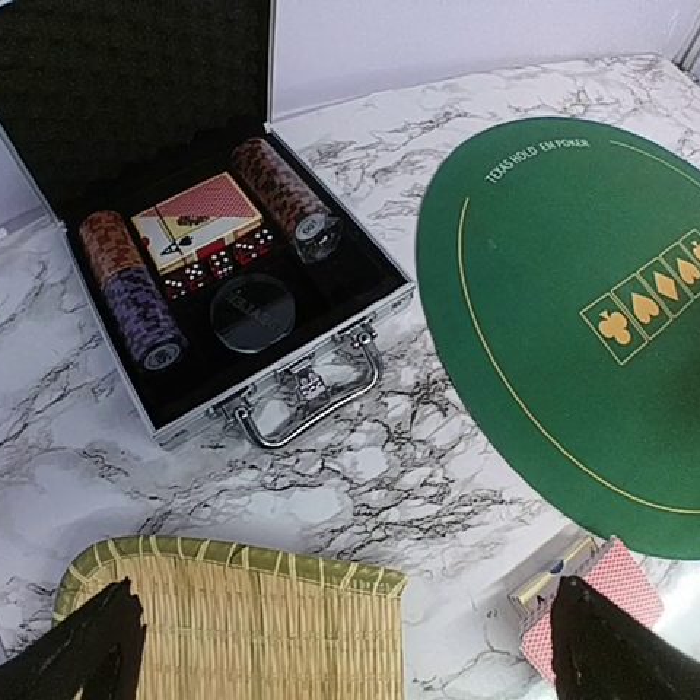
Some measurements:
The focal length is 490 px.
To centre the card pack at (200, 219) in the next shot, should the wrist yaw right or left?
left

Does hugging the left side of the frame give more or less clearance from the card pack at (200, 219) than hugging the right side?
less

